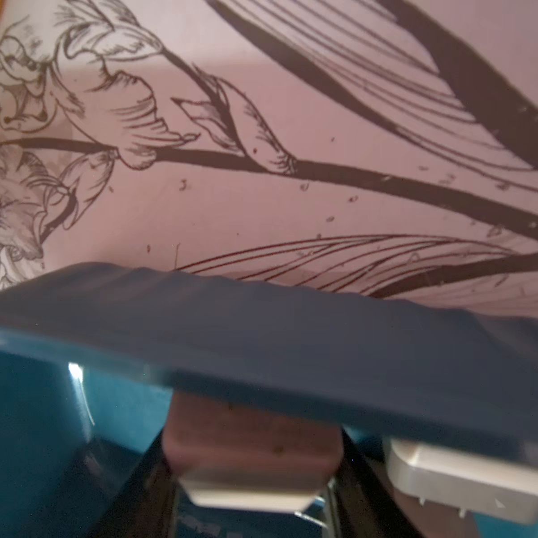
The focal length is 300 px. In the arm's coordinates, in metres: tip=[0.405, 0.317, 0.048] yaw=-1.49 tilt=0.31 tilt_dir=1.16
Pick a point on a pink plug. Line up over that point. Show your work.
Pink plug: pixel (251, 447)
Going straight down, the gripper lands at: (253, 436)
Offset right in the image ≈ 0.006 m
Offset up in the image ≈ 0.023 m (measured in the arm's xy plane; from this camera angle, the point appears below the landing spot)
Image right, in the arm's axes = (cos(yaw), sin(yaw)) = (cos(-1.49), sin(-1.49)) = (0.081, -0.997)
Image up, in the arm's axes = (-sin(yaw), cos(yaw)) = (0.997, 0.081)
Move = offset right · image right + offset up · image up = 0.006 · (0.081, -0.997) + 0.023 · (0.997, 0.081) = (0.023, -0.004) m
New position = tip + move = (0.405, 0.317) + (0.023, -0.004) = (0.428, 0.313) m
Distance to move = √(0.023² + (-0.004)²) = 0.023 m
Lined up to begin with (within 0.02 m)? 0.023 ≥ 0.02, so no
